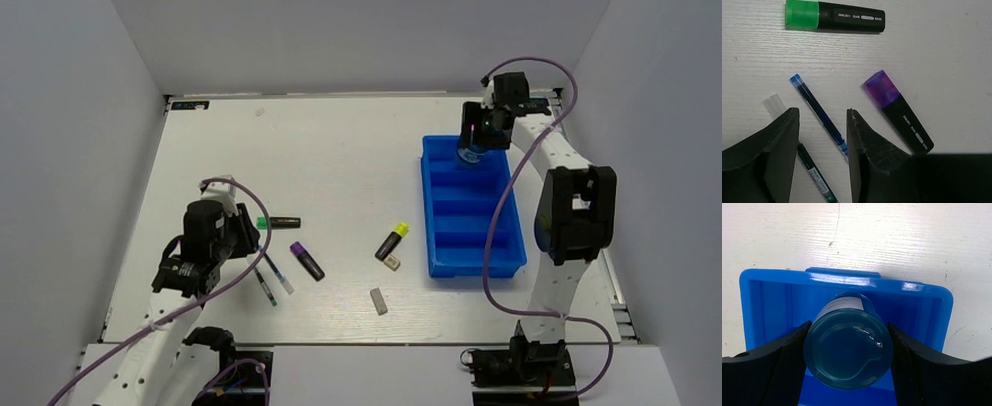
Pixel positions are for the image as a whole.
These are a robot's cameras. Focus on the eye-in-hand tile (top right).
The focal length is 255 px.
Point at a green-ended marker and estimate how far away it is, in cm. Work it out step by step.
Pixel: (836, 16)
Endpoints: (785, 13), (884, 21)
Apparent size = sqrt((884 - 785)^2 + (21 - 13)^2) = 99 px
Actual size ≈ 10.4 cm
Distance = focal length * actual size / apparent size = 255 * 10.4 / 99 = 26.8 cm
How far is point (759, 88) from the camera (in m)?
0.253
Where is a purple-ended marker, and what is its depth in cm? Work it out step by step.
Pixel: (898, 111)
Endpoints: (889, 122), (909, 107)
Apparent size = sqrt((909 - 889)^2 + (122 - 107)^2) = 25 px
Actual size ≈ 2.7 cm
Distance = focal length * actual size / apparent size = 255 * 2.7 / 25 = 27.5 cm
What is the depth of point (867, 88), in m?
0.270
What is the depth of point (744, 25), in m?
0.251
